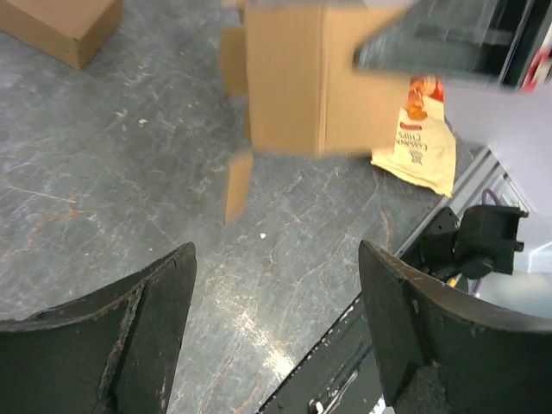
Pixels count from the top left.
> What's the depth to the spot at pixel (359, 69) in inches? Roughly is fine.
8 in
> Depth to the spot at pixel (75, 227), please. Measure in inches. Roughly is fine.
14 in
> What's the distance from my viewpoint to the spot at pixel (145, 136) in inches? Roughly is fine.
16 in
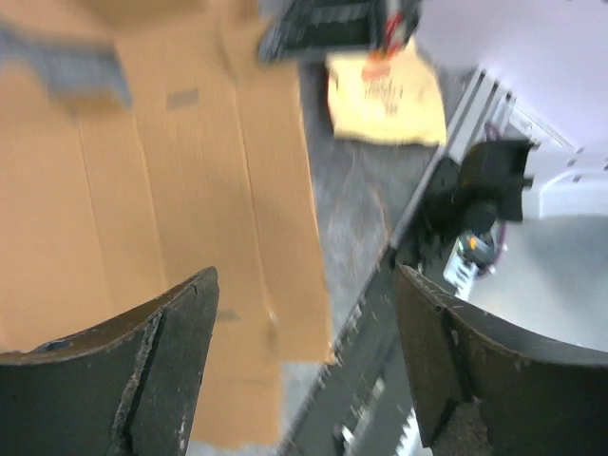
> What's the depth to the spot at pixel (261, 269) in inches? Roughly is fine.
11 in
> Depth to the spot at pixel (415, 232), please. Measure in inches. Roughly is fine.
19 in
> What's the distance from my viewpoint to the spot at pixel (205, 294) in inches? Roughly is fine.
5 in
